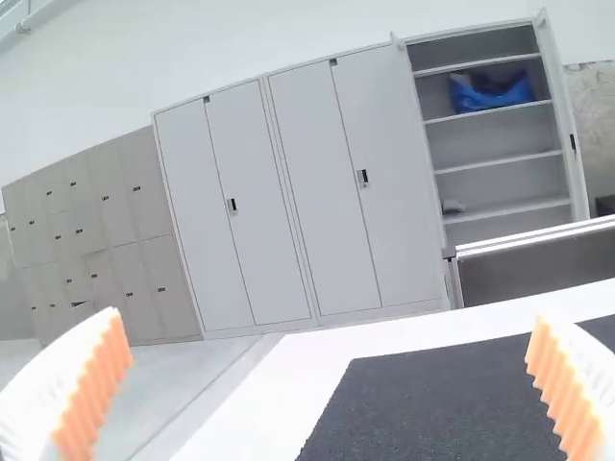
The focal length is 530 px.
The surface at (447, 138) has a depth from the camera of 367 cm.
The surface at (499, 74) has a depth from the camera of 346 cm.
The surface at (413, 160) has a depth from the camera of 350 cm.
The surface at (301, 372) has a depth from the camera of 95 cm.
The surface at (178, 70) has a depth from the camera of 397 cm.
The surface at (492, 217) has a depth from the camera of 359 cm.
